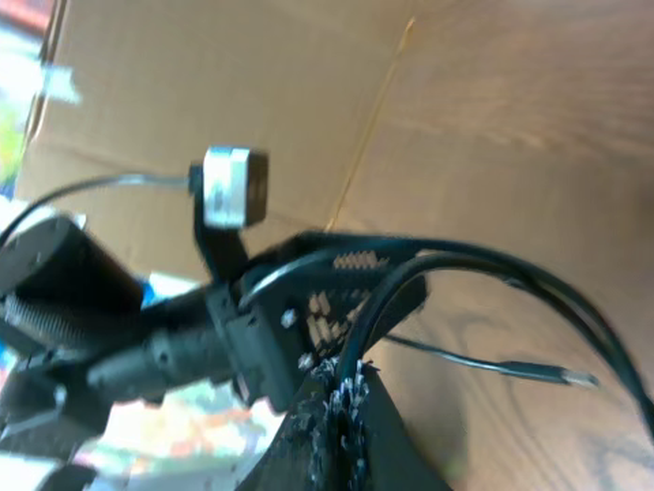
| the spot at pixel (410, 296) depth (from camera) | 20cm |
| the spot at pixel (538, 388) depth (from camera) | 40cm |
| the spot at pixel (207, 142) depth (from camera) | 87cm |
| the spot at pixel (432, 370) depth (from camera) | 54cm |
